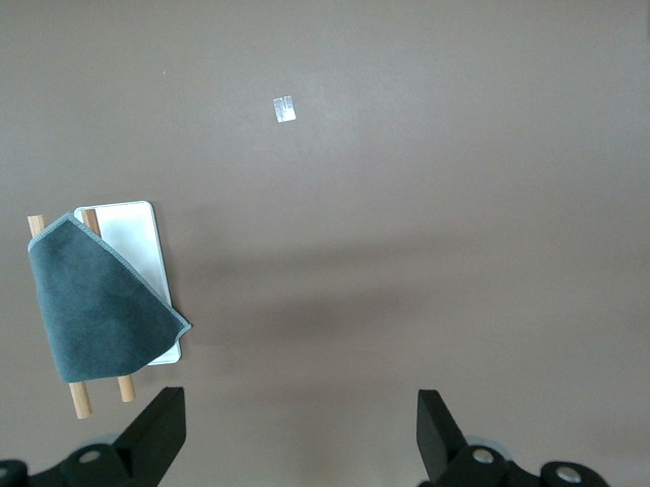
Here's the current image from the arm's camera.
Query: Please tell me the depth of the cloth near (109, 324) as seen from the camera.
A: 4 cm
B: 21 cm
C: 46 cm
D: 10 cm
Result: C
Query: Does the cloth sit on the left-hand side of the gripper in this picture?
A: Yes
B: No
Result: A
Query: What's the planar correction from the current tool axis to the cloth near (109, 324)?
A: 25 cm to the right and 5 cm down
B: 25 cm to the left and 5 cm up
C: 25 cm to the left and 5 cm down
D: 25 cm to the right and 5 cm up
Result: C
